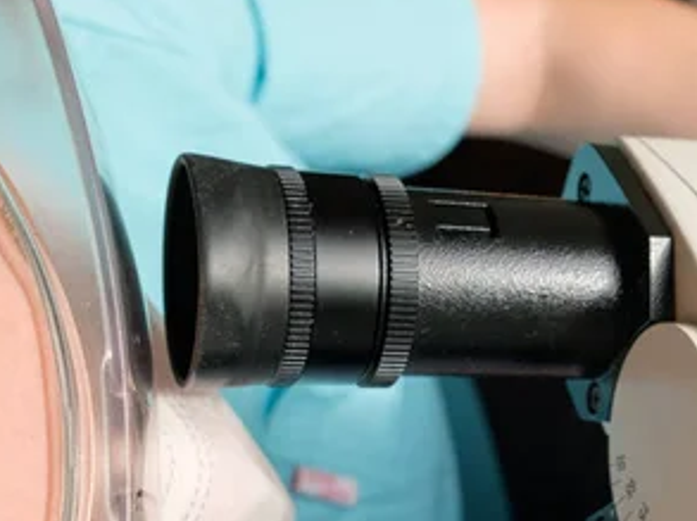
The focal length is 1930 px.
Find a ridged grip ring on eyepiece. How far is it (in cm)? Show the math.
Pixel: (298, 277)
Edges: (296, 381), (298, 174)
Apparent size = √((298 − 296)² + (381 − 174)²) = 207 px
Physical size ≈ 3.8 cm
Distance = focal length × physical size ÷ apparent size = 1930 × 3.8 ÷ 207 = 35.4 cm
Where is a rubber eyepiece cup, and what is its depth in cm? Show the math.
Pixel: (229, 272)
Edges: (224, 160), (234, 384)
Apparent size = √((234 − 224)² + (384 − 160)²) = 224 px
Physical size ≈ 4.0 cm
Distance = focal length × physical size ÷ apparent size = 1930 × 4.0 ÷ 224 = 34.5 cm
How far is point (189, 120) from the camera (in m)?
0.434
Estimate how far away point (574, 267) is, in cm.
37.5
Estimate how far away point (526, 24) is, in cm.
51.0
